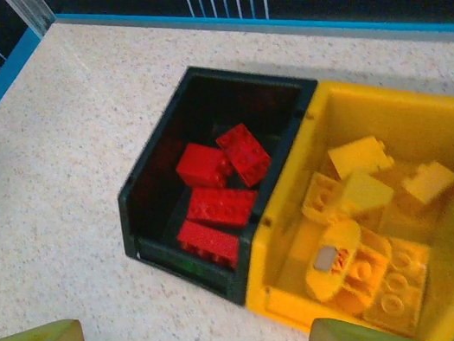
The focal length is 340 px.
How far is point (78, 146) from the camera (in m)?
0.438
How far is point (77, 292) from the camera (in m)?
0.354
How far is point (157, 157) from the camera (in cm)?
30.1
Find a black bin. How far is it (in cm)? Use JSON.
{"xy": [211, 101], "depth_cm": 33.2}
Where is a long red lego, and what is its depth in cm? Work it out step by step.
Location: (203, 166)
Endpoints: (179, 162), (231, 173)
Size in pixels = √((231 − 179)² + (173 − 162)²) = 53 px
Real size ≈ 5.1 cm
Distance from the camera = focal length × real size / size in pixels = 340 × 5.1 / 53 = 32.7 cm
